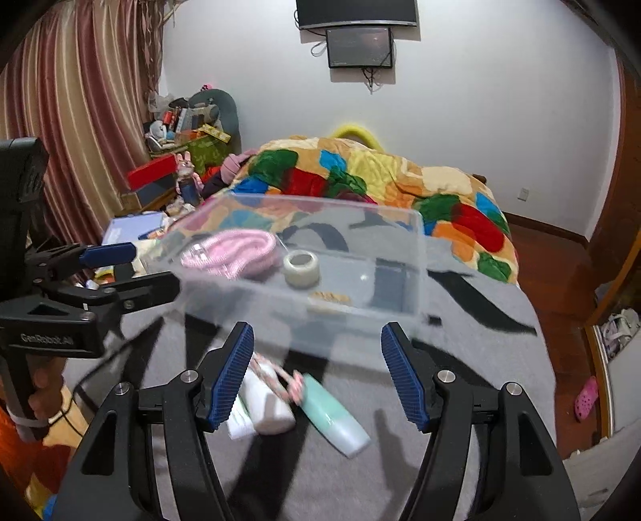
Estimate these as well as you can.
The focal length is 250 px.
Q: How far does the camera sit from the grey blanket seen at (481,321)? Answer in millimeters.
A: Around 214 mm.
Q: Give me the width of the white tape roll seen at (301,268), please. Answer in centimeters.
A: That'd be about 3.9 cm.
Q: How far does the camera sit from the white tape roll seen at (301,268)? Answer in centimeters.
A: The camera is 25.9 cm from the white tape roll seen at (301,268).
